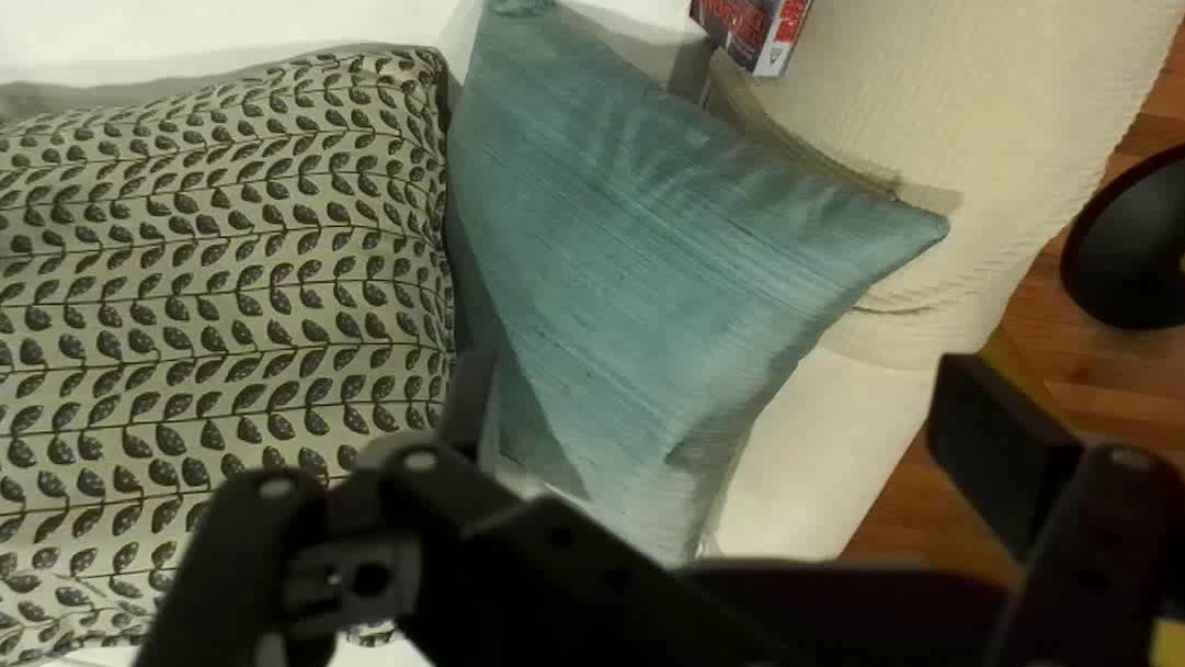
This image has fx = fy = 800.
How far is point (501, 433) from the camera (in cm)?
67.1
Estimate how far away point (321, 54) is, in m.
0.652
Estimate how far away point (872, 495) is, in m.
0.750
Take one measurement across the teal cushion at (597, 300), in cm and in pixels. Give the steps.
Physical span ≈ 31.5 cm
Edge pixels: (504, 452), (711, 116)
Apparent span = √((711 − 504)² + (452 − 116)²) = 395 px
